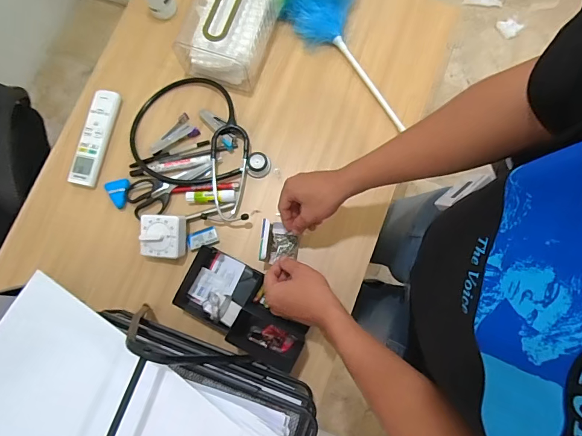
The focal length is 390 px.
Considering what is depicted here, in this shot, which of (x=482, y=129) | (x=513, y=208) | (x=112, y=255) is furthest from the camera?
(x=112, y=255)

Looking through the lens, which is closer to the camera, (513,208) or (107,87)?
(513,208)

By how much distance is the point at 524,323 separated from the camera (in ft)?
0.885

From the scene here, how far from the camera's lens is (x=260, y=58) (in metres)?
0.672

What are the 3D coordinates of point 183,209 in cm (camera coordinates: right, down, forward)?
(-18.5, -1.5, 66.7)

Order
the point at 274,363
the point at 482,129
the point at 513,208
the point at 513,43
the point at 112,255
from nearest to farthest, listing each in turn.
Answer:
1. the point at 513,208
2. the point at 482,129
3. the point at 274,363
4. the point at 112,255
5. the point at 513,43

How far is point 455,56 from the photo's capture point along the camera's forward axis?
4.875ft

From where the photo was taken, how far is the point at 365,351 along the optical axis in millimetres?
429

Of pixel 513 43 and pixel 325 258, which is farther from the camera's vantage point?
pixel 513 43

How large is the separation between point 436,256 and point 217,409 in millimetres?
295

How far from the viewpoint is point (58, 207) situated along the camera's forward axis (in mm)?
670

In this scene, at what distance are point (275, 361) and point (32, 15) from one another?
1617 mm

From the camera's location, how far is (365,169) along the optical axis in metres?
0.485

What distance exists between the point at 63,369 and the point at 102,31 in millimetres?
1616

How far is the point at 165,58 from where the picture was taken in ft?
2.341

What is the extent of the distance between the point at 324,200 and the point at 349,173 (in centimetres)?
5.2

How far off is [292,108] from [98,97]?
13.71 inches

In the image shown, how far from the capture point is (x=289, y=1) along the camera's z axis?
0.692m

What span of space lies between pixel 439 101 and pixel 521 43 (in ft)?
1.409

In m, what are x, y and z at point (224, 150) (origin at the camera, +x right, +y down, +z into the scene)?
(-0.118, -0.120, 0.686)

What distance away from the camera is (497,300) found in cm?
30.4

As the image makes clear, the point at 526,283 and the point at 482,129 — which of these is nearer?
the point at 526,283

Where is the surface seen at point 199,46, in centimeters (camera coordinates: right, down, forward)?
(-15.1, -28.4, 63.9)
